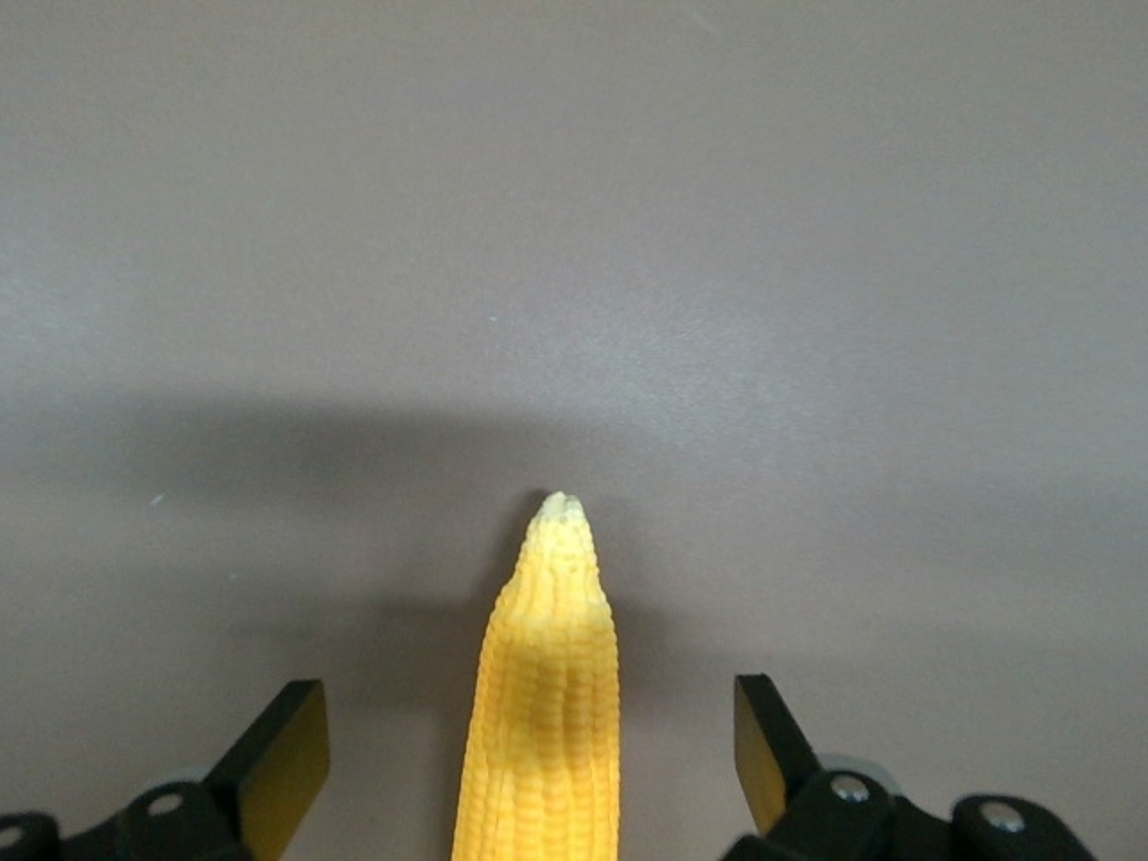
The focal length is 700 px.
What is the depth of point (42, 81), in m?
0.206
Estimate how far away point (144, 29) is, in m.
0.207
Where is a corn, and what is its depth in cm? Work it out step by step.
Pixel: (540, 766)
Edges: (480, 676), (618, 680)
Apparent span = sqrt((618 - 480)^2 + (680 - 676)^2) = 138 px
Physical span ≈ 3.7 cm
Depth = focal length * physical span / apparent span = 700 * 3.7 / 138 = 18.8 cm
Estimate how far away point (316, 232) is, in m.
0.212
